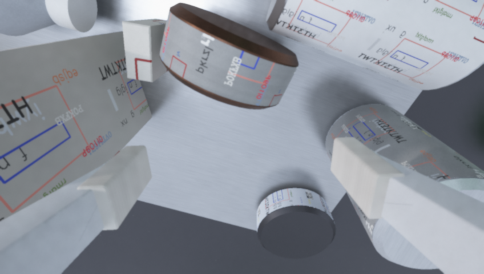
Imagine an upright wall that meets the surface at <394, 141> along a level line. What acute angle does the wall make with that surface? roughly 0°
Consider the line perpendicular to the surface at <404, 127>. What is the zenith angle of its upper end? roughly 90°
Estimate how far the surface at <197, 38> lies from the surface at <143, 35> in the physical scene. roughly 4.7 centimetres
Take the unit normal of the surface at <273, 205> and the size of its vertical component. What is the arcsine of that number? roughly 0°
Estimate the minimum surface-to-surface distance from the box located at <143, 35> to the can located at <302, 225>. roughly 16.7 centimetres
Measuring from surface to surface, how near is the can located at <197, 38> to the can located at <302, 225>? roughly 12.0 centimetres
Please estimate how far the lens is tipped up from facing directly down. roughly 29°
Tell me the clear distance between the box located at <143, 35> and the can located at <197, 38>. roughly 0.4 centimetres
